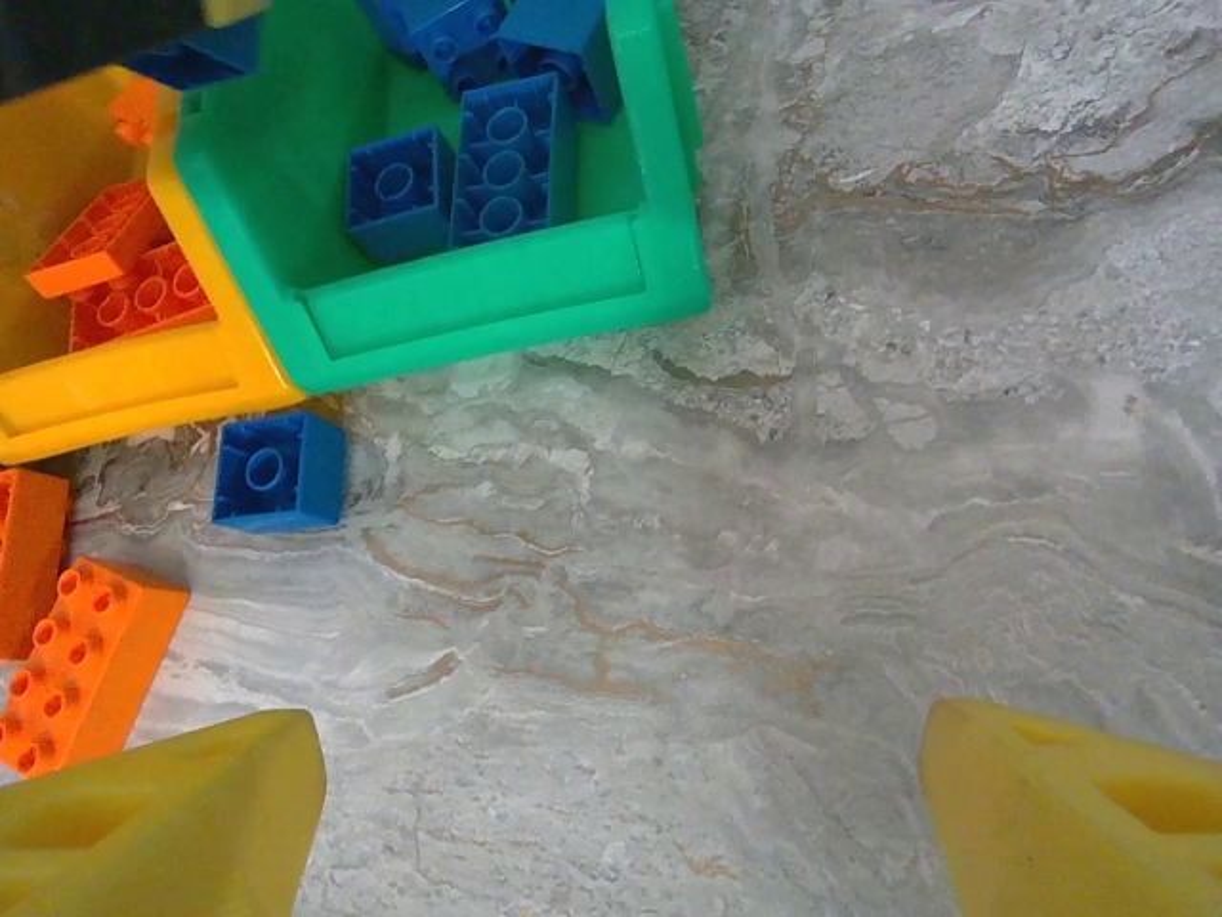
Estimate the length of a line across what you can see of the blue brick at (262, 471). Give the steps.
Real size: about 3.7 cm
Edge pixels: (218, 471), (344, 471)
Size in the image = 344 - 218 = 126 px
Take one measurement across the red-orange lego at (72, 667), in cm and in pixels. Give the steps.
Real size: about 3.6 cm
Edge pixels: (33, 650), (143, 699)
Size in the image = sqrt((143 - 33)^2 + (699 - 650)^2) = 120 px
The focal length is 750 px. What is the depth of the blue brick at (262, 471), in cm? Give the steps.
Depth = focal length * real size / size in the image = 750 * 3.7 / 126 = 22.0 cm
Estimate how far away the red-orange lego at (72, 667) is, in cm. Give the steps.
Depth = focal length * real size / size in the image = 750 * 3.6 / 120 = 22.5 cm
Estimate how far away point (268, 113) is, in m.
0.202
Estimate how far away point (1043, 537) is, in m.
0.175
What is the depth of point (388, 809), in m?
0.203
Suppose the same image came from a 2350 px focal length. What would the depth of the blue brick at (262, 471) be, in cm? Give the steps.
Depth = focal length * real size / size in the image = 2350 * 3.7 / 126 = 69.0 cm
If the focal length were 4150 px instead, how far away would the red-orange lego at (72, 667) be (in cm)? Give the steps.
Depth = focal length * real size / size in the image = 4150 * 3.6 / 120 = 124.5 cm
